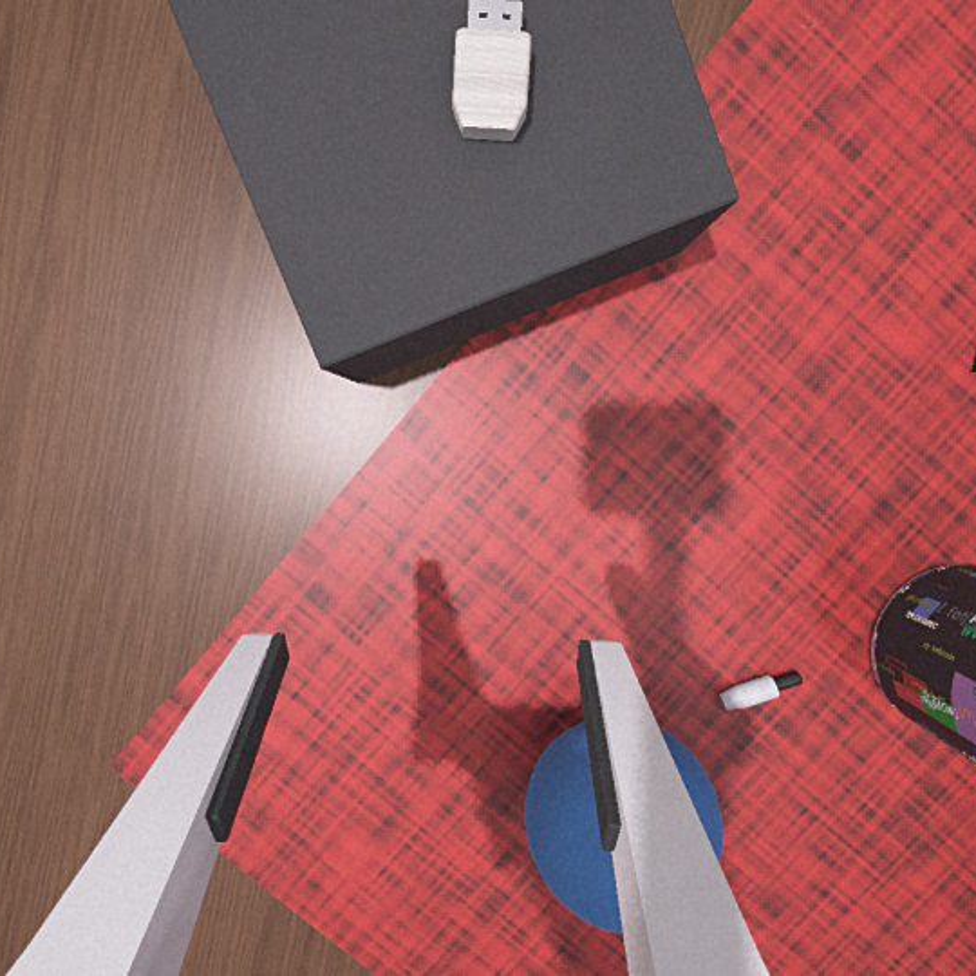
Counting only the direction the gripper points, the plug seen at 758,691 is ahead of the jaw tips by 2.6 in.
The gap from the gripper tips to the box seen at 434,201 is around 4.8 in.
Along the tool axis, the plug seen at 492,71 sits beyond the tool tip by 4.1 in.
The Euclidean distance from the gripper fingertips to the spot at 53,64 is 10.1 in.
